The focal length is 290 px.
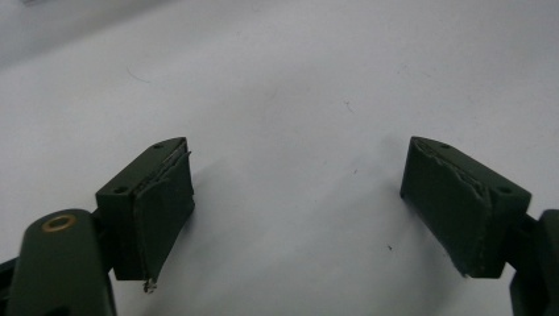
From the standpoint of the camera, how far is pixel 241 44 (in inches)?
5.55

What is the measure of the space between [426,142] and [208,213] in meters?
0.07

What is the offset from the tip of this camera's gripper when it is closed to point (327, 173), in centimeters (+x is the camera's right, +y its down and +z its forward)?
(1.4, 1.0, 0.3)

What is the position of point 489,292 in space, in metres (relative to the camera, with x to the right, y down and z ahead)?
(0.067, 0.043, 0.090)

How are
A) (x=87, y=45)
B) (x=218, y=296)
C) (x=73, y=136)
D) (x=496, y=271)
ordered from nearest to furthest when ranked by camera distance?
1. (x=496, y=271)
2. (x=218, y=296)
3. (x=73, y=136)
4. (x=87, y=45)

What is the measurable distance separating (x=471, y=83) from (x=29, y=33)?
0.714 feet

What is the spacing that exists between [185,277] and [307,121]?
0.245 ft

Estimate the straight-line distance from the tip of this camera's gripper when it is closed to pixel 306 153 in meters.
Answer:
0.009

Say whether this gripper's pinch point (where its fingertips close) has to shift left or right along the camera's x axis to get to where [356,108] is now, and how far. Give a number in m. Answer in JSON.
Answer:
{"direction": "right", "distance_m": 0.029}

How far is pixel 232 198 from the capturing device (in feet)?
0.35

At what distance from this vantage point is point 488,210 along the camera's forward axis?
0.199 feet

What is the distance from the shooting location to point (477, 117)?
0.398 ft

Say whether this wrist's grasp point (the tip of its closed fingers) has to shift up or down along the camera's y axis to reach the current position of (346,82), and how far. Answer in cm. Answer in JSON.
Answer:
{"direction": "up", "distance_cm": 3.0}

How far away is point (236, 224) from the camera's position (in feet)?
0.34

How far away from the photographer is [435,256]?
0.318ft

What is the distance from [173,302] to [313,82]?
0.10 meters

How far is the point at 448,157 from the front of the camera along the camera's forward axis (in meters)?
0.07

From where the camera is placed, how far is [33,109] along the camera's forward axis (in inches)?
4.90

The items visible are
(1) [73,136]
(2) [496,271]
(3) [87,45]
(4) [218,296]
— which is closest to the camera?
(2) [496,271]

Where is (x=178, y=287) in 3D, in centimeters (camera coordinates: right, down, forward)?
(-3.3, 4.2, 9.3)

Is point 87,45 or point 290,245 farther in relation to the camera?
point 87,45

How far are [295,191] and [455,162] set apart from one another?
0.175 feet

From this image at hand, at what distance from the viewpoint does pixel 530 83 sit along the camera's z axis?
0.13 metres

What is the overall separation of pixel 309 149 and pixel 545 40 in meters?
0.13

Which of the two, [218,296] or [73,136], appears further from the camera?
[73,136]

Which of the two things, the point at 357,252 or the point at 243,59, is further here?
the point at 243,59

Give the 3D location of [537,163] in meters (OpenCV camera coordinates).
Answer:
(0.101, 0.002, 0.112)
